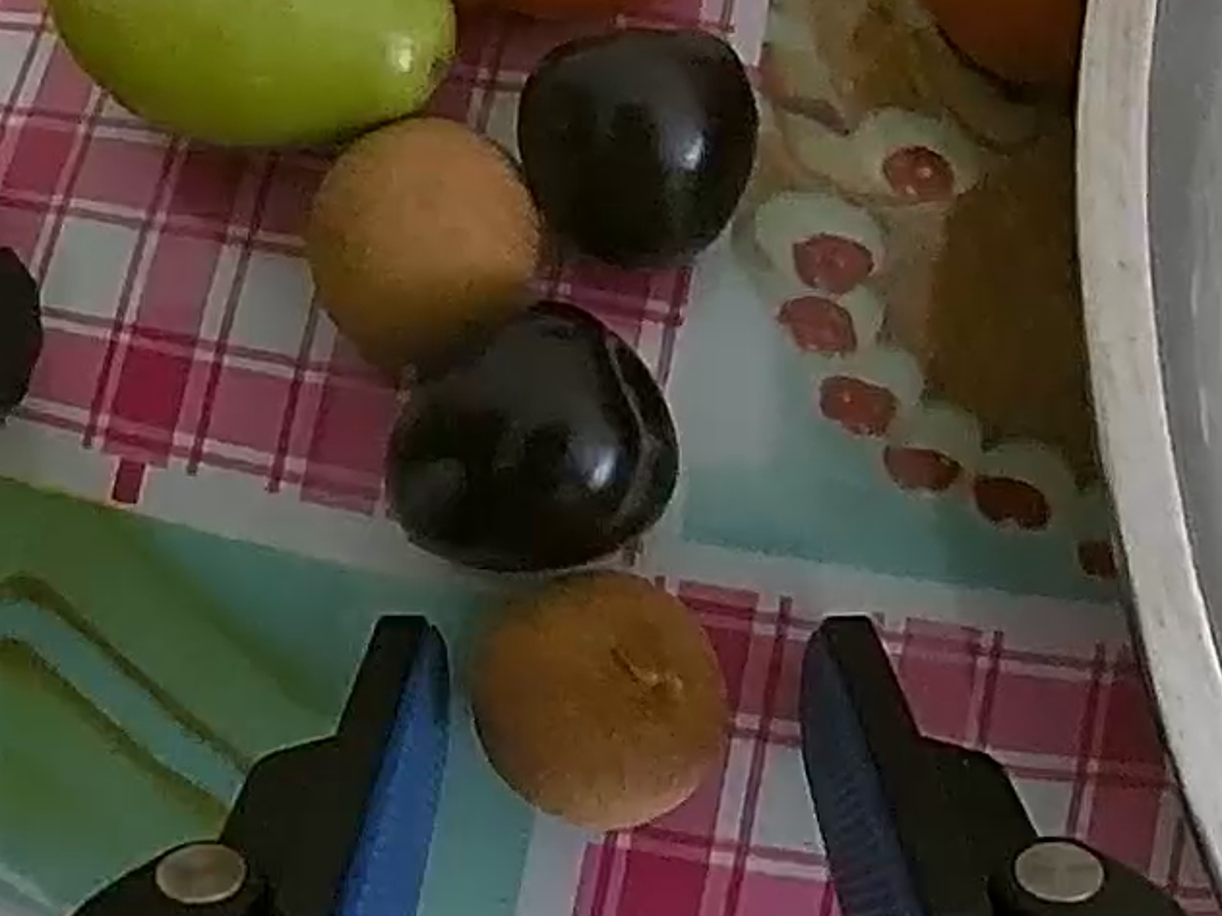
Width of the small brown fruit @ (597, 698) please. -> Probably around 2.4 cm.
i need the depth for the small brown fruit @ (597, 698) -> 10.8 cm, roughly.
